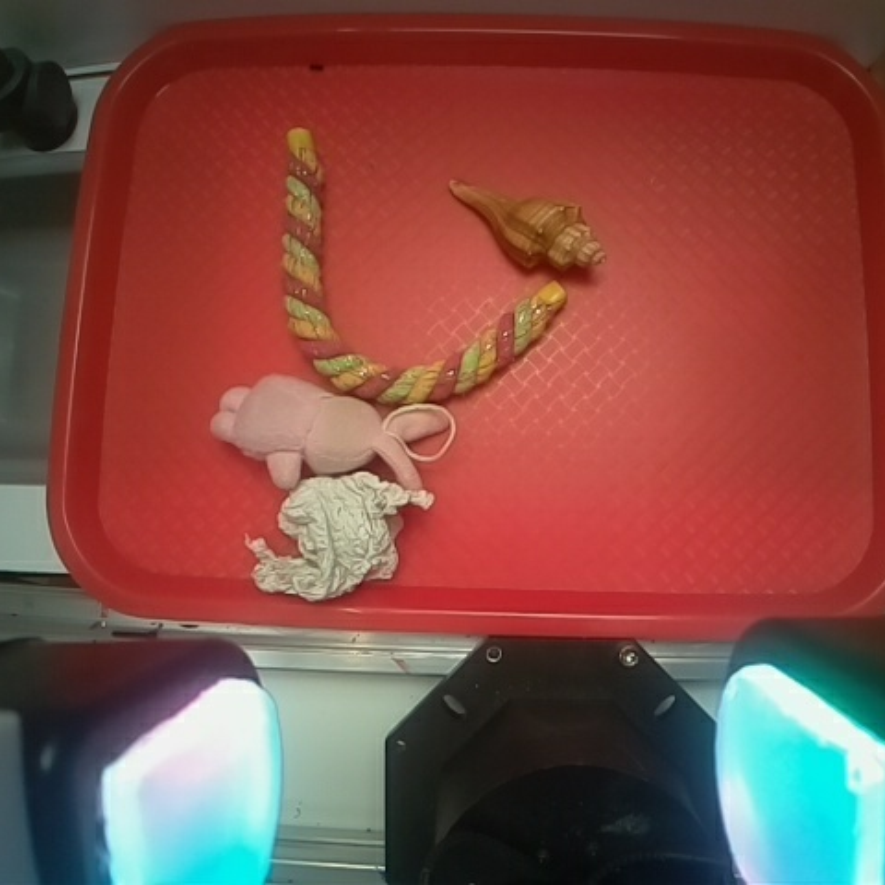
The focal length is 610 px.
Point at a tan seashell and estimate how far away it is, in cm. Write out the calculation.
Pixel: (530, 227)
Endpoints: (517, 264), (530, 199)
Apparent span = sqrt((530 - 517)^2 + (264 - 199)^2) = 66 px
Real span ≈ 3.1 cm
Distance from the camera = focal length * real span / apparent span = 610 * 3.1 / 66 = 28.7 cm
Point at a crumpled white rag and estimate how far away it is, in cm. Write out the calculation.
Pixel: (336, 533)
Endpoints: (329, 476), (354, 587)
Apparent span = sqrt((354 - 329)^2 + (587 - 476)^2) = 114 px
Real span ≈ 5.0 cm
Distance from the camera = focal length * real span / apparent span = 610 * 5.0 / 114 = 26.8 cm
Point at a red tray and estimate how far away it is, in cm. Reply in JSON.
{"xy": [732, 371], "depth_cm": 29.2}
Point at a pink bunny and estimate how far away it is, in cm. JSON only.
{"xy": [308, 424], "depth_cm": 26.4}
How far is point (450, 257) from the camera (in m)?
0.299
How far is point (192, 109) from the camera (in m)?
0.309
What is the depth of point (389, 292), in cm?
29.8
